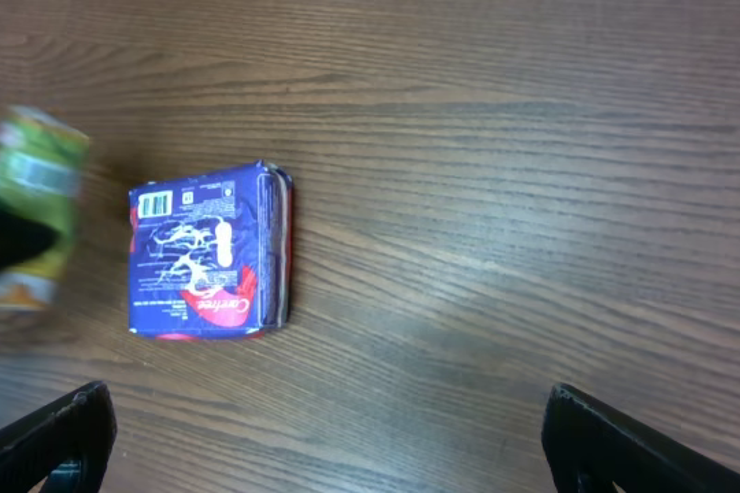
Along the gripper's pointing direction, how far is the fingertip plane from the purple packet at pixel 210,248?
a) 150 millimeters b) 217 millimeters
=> b
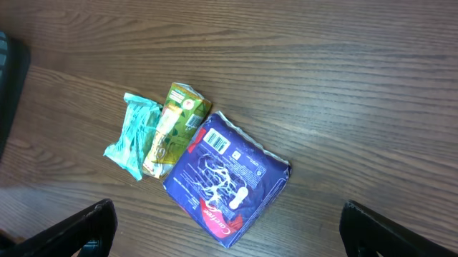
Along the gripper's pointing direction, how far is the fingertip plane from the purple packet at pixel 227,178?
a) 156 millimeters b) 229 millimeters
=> a
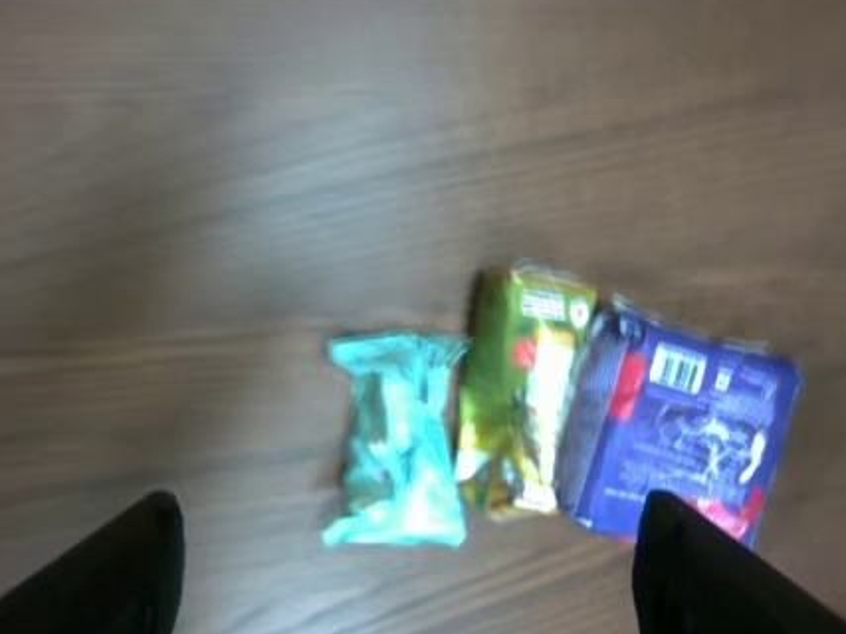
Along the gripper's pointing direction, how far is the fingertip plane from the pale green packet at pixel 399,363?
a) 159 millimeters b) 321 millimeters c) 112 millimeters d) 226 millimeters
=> d
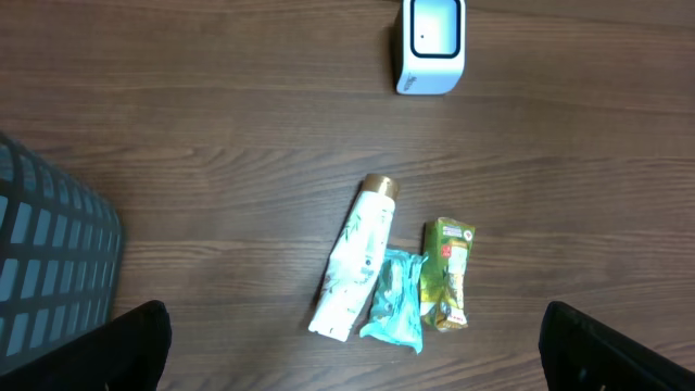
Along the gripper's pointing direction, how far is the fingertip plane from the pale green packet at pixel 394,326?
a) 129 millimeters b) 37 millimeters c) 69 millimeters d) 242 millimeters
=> d
